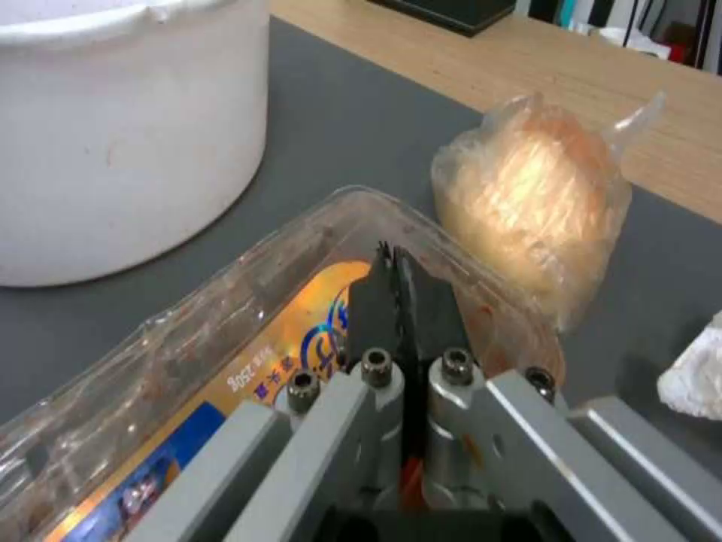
the bowl located at x=127, y=136 further than 30 cm from cam
Answer in JSON. -> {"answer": false}
Determine whether the crumpled white tissue located at x=696, y=369 is positioned at a distance of less than 6 cm from the camera. Answer in JSON. -> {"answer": false}
I want to know how far the spot at pixel x=173, y=144 is from the camera. (in centimeters) Answer in JSON. -> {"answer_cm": 15.9}
Tell me how far into the scene the spot at pixel x=48, y=90 sits, measured from the camera. (in centimeters) Answer in JSON. -> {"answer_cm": 11.8}
